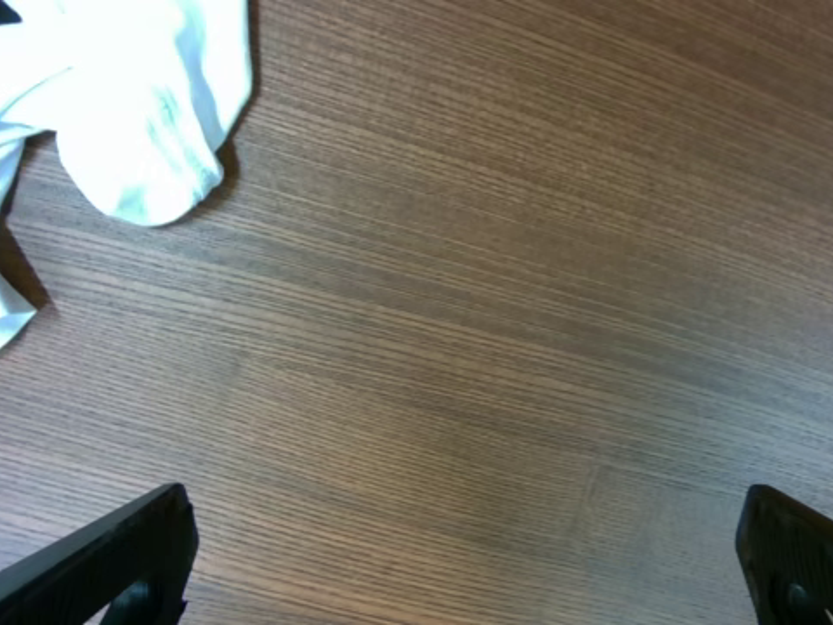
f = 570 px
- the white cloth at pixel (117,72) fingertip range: 207 mm.
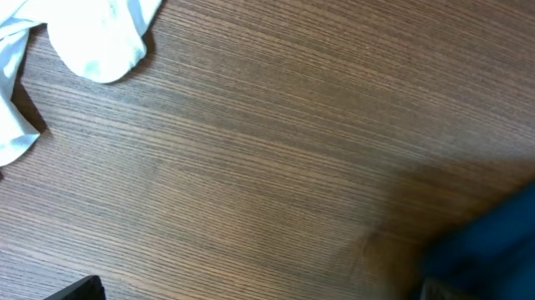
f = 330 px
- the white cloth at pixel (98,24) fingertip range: 191 mm.
